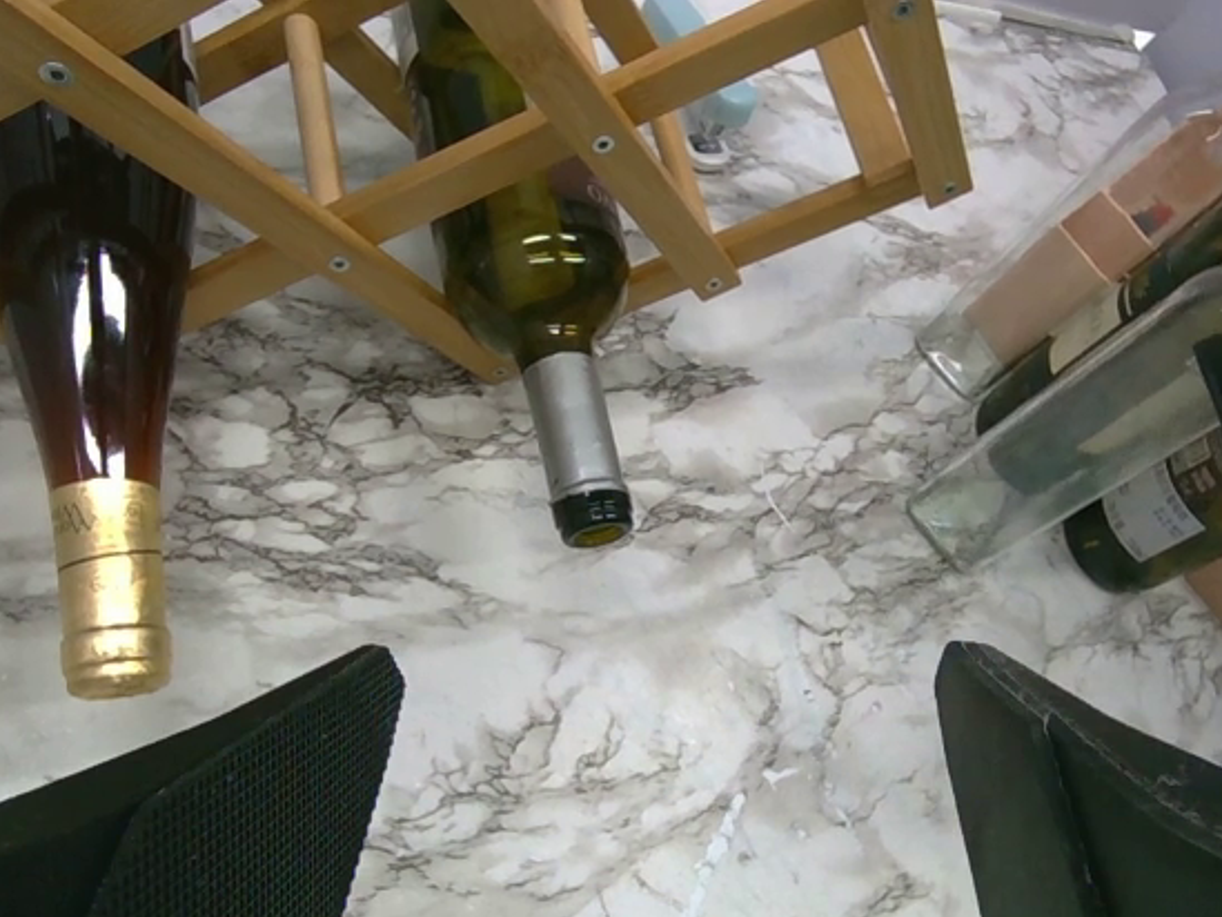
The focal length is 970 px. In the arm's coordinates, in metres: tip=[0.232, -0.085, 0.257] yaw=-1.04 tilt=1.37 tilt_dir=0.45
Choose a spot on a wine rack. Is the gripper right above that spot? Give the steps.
Wine rack: pixel (25, 52)
Going straight down, the gripper lands at: (412, 883)
Offset right in the image ≈ -0.143 m
Offset up in the image ≈ 0.167 m
Image right, in the arm's axes = (cos(yaw), sin(yaw)) = (cos(-1.04), sin(-1.04)) = (0.506, -0.862)
Image up, in the arm's axes = (-sin(yaw), cos(yaw)) = (0.862, 0.506)
Move = offset right * image right + offset up * image up = -0.143 * (0.506, -0.862) + 0.167 * (0.862, 0.506) = (0.072, 0.208) m
Goal = tip + move = (0.232, -0.085) + (0.072, 0.208) = (0.304, 0.123) m
Length of the move = sqrt(0.072^2 + 0.208^2) = 0.220 m
Lined up (within 0.02 m)? 0.220 >= 0.02, so no
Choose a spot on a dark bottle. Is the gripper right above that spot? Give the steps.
Dark bottle: pixel (76, 214)
Going straight down, the gripper lands at: (412, 883)
Offset right in the image ≈ -0.142 m
Offset up in the image ≈ 0.176 m
Image right, in the arm's axes = (cos(yaw), sin(yaw)) = (cos(-1.04), sin(-1.04)) = (0.506, -0.862)
Image up, in the arm's axes = (-sin(yaw), cos(yaw)) = (0.862, 0.506)
Move = offset right * image right + offset up * image up = -0.142 * (0.506, -0.862) + 0.176 * (0.862, 0.506) = (0.080, 0.211) m
Goal = tip + move = (0.232, -0.085) + (0.080, 0.211) = (0.312, 0.126) m
Length of the move = sqrt(0.080^2 + 0.211^2) = 0.226 m
Lined up (within 0.02 m)? 0.226 >= 0.02, so no
